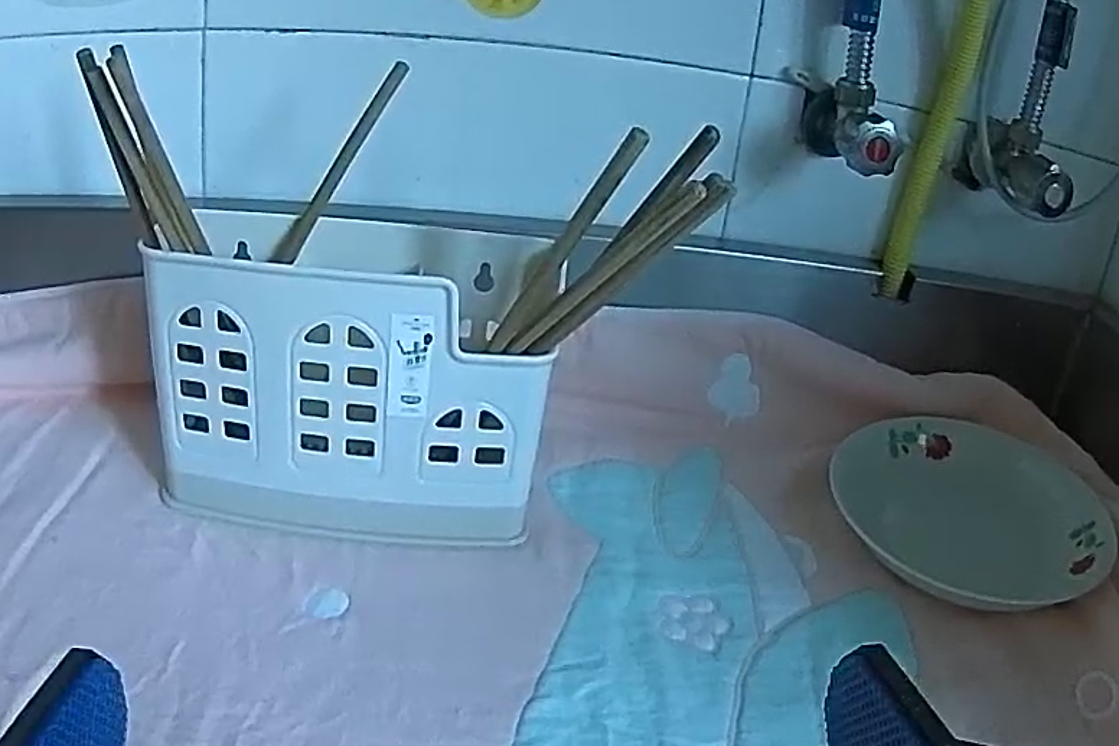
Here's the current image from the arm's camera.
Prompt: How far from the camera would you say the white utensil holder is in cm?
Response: 40cm.

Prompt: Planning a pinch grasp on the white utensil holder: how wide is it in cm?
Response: 19cm.

